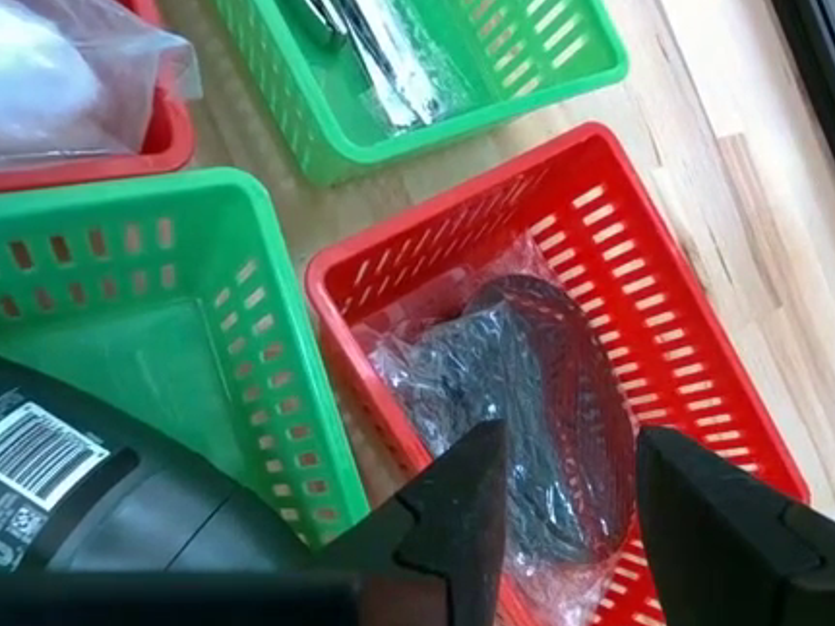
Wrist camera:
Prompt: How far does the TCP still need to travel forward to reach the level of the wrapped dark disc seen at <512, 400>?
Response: 6.9 centimetres in the pointing direction.

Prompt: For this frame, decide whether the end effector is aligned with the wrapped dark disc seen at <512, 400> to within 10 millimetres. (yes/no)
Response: No

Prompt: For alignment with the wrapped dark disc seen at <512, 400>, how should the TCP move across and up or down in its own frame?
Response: Go 1.0 centimetres to the left and 2.6 centimetres down.

